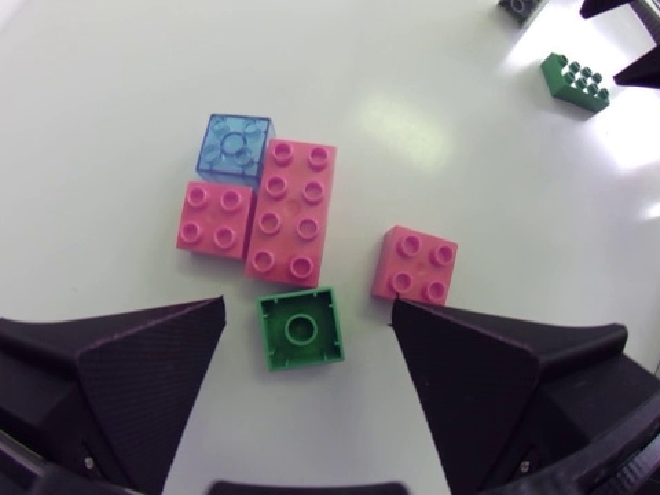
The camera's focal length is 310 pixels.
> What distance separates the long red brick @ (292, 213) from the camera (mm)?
132 mm
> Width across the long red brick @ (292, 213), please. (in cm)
3 cm
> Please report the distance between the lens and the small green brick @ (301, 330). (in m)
0.13 m
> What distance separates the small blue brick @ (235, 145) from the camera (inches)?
6 in
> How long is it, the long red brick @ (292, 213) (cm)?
6 cm
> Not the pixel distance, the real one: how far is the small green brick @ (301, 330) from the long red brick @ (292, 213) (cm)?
5 cm
